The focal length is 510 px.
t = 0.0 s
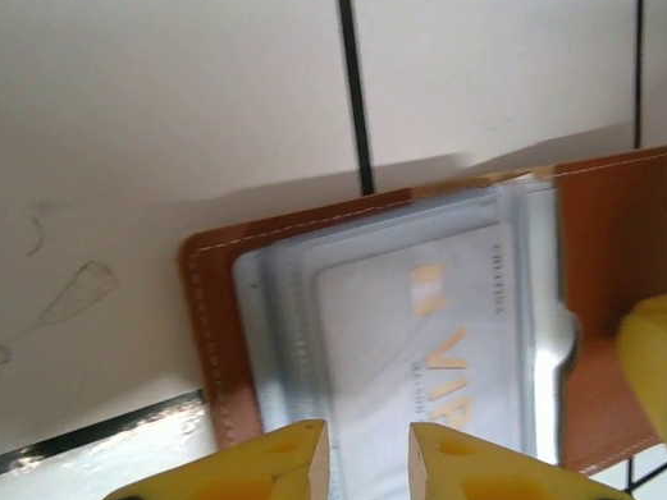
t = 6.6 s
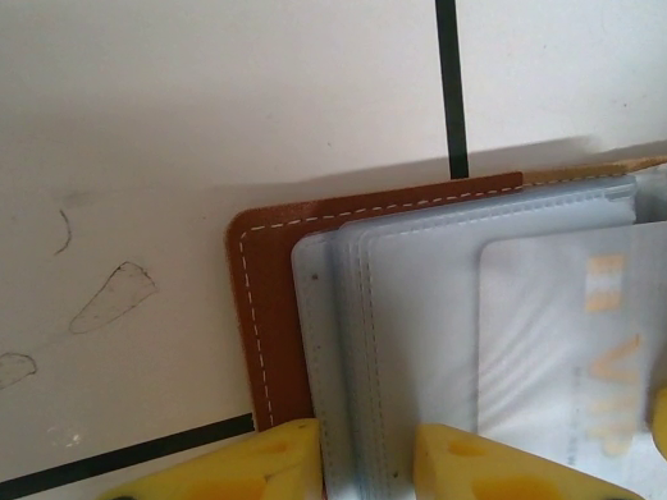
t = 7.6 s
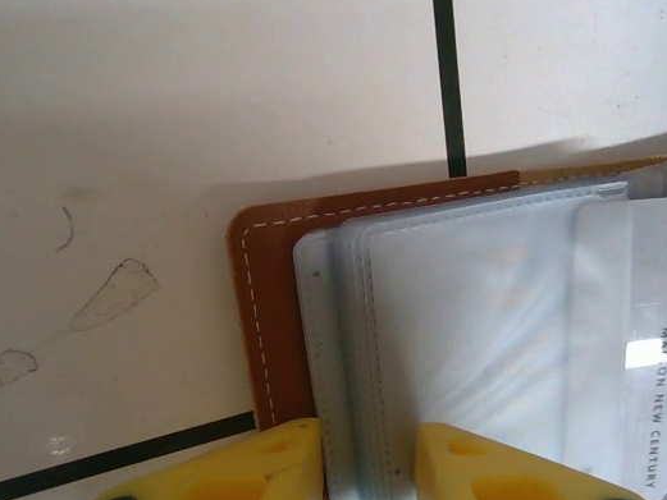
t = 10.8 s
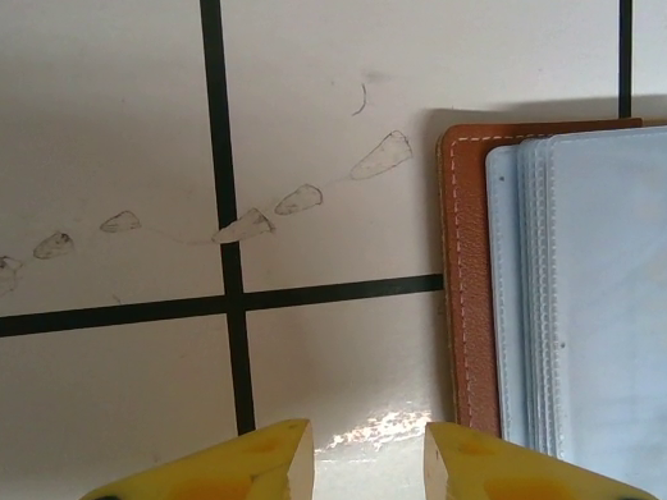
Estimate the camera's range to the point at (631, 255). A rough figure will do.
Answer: approximately 11 cm
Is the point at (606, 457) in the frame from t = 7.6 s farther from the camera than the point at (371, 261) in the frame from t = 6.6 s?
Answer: yes
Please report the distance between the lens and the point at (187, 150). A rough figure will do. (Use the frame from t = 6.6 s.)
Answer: approximately 8 cm
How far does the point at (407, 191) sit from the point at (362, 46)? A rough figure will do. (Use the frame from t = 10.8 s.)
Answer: approximately 3 cm
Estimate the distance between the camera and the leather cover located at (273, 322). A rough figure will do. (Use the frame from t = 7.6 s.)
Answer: approximately 9 cm
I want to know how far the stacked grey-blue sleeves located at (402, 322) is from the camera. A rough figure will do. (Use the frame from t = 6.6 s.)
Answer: approximately 9 cm
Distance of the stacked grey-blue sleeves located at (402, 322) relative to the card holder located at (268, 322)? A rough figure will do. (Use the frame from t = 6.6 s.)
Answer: approximately 2 cm
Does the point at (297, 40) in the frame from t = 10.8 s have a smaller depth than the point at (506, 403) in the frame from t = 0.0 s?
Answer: yes
